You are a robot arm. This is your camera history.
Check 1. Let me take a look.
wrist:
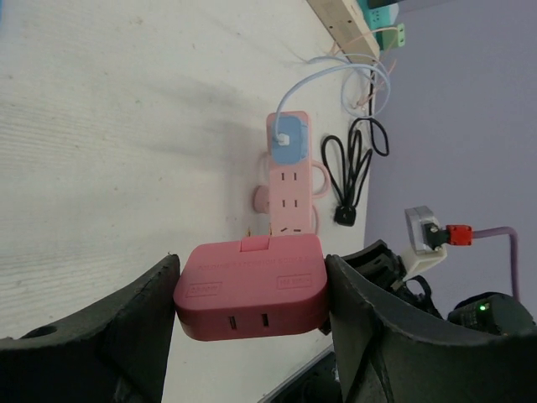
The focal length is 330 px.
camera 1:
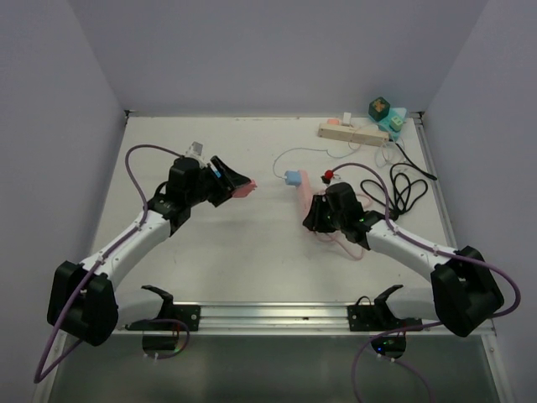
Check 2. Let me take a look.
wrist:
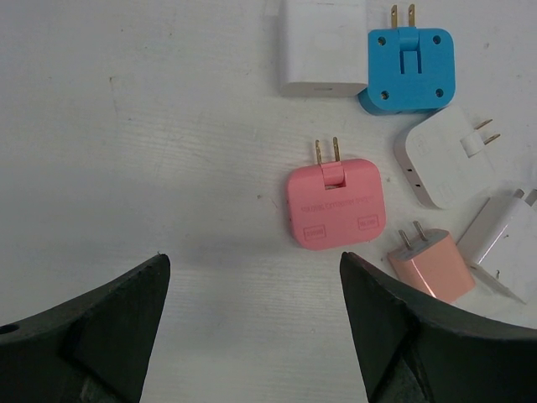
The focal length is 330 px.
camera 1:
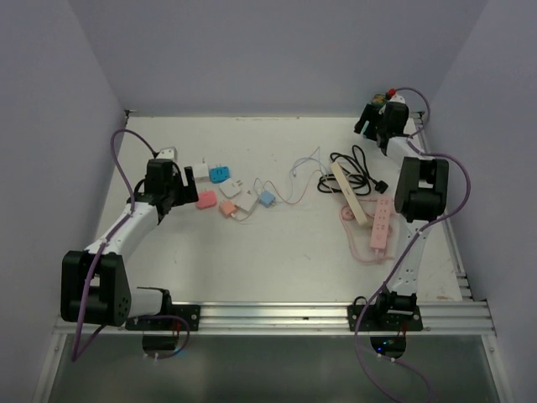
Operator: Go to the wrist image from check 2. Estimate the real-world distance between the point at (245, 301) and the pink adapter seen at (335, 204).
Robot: About 3.6 inches, straight-line.
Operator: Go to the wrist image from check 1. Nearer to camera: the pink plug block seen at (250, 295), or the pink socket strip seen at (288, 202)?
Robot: the pink plug block
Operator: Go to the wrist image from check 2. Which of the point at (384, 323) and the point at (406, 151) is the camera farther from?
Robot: It would be the point at (406, 151).
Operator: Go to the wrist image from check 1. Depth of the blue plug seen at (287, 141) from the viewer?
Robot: Roughly 12.1 inches.
